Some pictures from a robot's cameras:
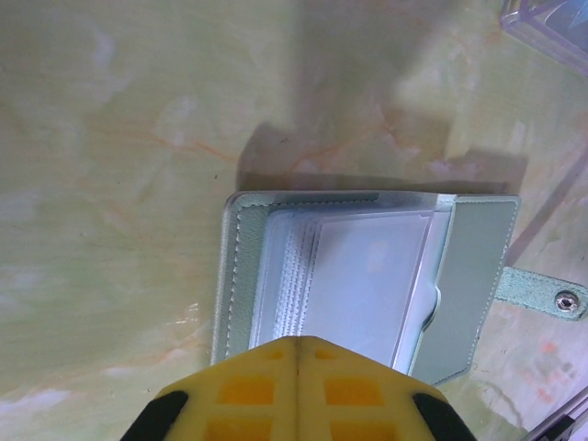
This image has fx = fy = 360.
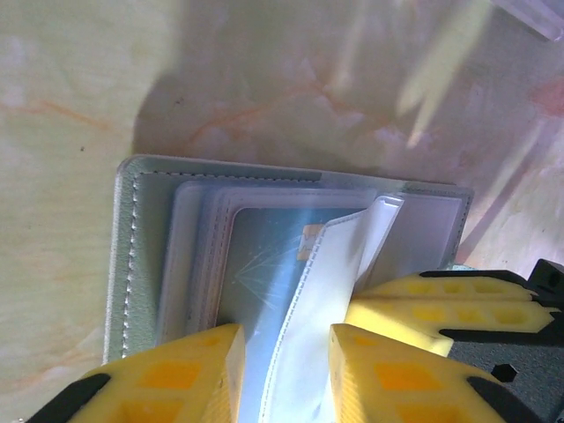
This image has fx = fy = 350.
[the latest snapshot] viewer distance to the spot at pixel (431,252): 16.4 cm
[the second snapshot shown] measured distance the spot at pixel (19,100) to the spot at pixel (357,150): 9.1 cm
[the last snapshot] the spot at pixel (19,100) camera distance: 6.1 cm
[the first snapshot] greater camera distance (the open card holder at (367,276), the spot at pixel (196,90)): the open card holder at (367,276)
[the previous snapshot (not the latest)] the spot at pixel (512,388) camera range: 29.2 cm
